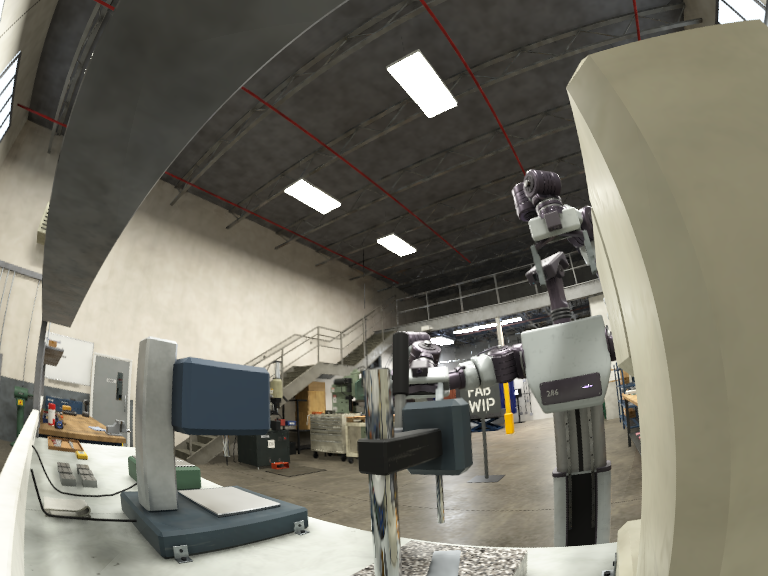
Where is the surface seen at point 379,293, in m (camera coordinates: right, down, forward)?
(-0.190, 0.233, 14.537)

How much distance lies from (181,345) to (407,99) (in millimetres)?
7213

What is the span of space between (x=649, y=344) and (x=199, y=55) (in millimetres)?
490

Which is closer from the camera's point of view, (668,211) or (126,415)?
(668,211)

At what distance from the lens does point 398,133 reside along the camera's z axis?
680.2 centimetres

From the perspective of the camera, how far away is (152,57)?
0.28 metres

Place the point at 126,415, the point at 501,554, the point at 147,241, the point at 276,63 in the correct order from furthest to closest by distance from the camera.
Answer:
the point at 147,241 → the point at 126,415 → the point at 276,63 → the point at 501,554

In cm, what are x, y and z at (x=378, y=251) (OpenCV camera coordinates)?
(-19.6, -129.8, 1218.2)

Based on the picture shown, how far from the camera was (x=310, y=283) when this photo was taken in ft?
36.77

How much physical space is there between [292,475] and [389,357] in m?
8.93

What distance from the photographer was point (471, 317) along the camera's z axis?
11.35 m

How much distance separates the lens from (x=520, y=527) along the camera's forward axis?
2298mm

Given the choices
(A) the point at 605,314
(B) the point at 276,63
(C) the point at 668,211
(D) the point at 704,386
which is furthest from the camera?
(A) the point at 605,314

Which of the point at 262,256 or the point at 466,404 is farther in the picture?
the point at 262,256

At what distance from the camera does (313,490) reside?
427.5 centimetres

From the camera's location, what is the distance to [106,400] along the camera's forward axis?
5046 millimetres

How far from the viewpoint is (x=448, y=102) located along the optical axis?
485.1 centimetres

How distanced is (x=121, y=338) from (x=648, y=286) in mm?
8078

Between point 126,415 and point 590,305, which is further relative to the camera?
point 590,305

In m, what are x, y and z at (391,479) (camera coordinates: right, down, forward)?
(0.008, 0.208, 0.333)

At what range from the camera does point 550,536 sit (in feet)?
6.45

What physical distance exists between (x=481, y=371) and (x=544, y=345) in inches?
8.03

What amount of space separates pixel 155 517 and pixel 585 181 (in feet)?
34.78
